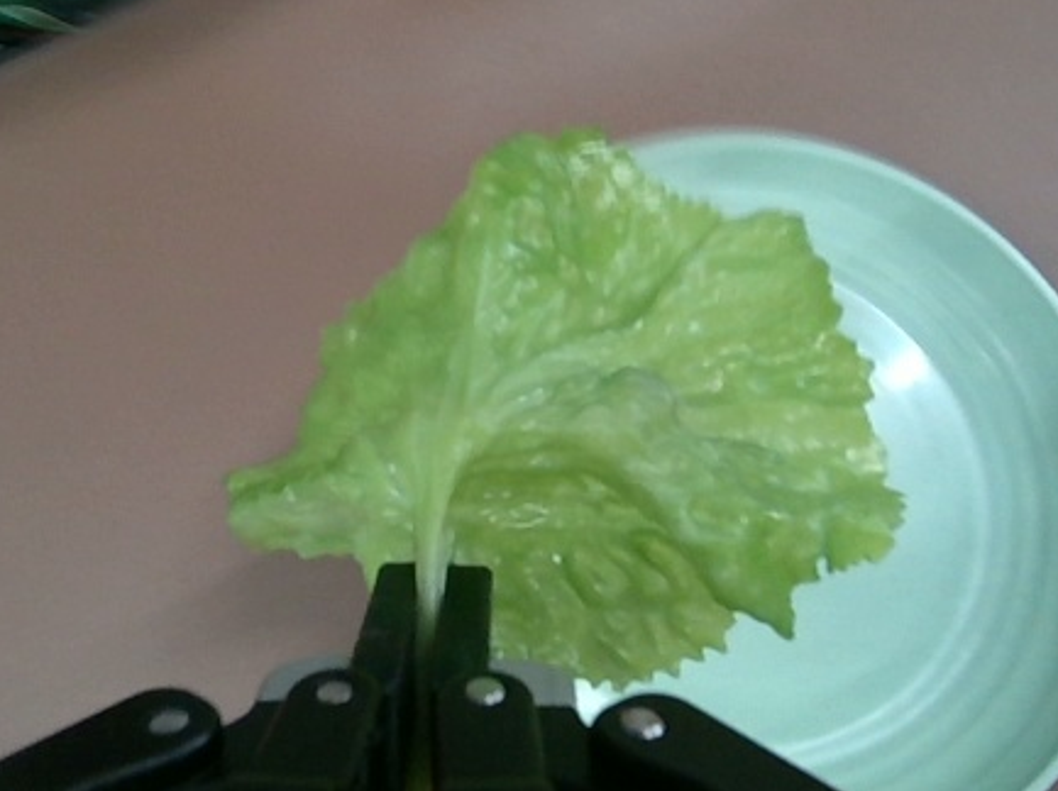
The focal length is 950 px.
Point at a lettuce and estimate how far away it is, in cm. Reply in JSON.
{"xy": [599, 391], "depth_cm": 17.6}
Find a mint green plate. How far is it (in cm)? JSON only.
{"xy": [949, 672], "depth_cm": 25.2}
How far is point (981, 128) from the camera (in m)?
0.305
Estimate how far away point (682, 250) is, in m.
0.188
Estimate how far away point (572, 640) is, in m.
0.176
